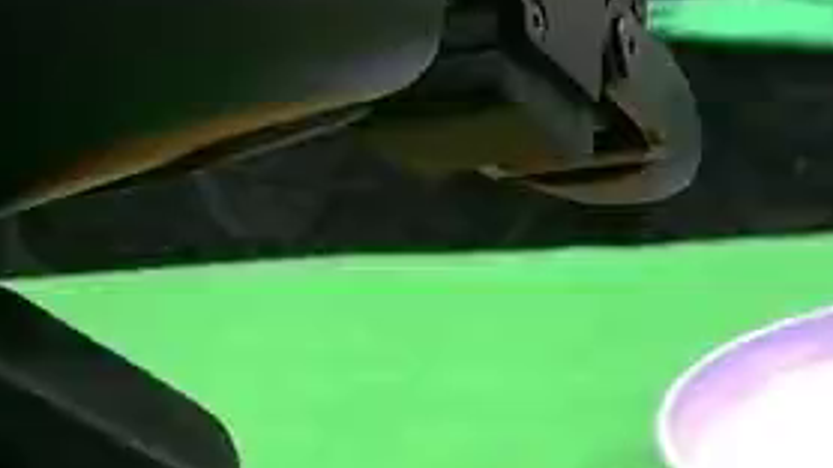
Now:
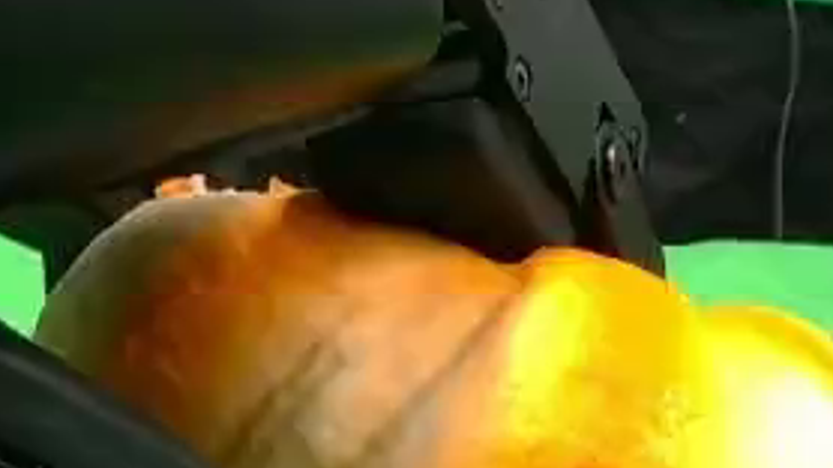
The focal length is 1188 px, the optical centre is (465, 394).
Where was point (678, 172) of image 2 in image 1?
[800, 211]
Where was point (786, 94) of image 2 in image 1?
out of view
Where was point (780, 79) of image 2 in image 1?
out of view
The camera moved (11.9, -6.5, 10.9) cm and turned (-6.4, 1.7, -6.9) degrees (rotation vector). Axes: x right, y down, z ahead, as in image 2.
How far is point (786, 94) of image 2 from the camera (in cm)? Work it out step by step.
Match in image 1: out of view, so can't triangulate
Depth by eye ≈ 83.0 cm
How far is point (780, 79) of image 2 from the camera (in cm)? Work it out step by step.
Match in image 1: out of view, so can't triangulate
Depth by eye ≈ 82.8 cm
